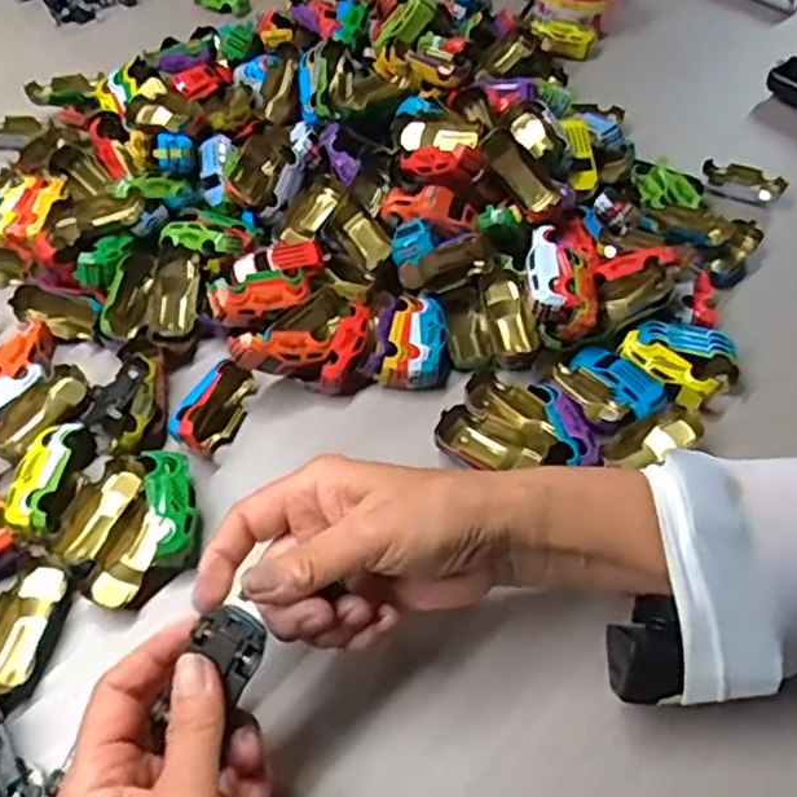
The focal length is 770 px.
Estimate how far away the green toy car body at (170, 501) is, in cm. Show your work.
Endpoints: (164, 450), (181, 567)
True size: about 6.4 cm
Apparent size = sqrt((181 - 164)^2 + (567 - 450)^2) = 118 px
Distance = focal length * true size / apparent size = 770 * 6.4 / 118 = 41.8 cm
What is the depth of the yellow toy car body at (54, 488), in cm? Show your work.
Endpoints: (78, 423), (14, 533)
True size: about 7.1 cm
Apparent size = sqrt((78 - 14)^2 + (533 - 423)^2) = 127 px
Distance = focal length * true size / apparent size = 770 * 7.1 / 127 = 43.0 cm
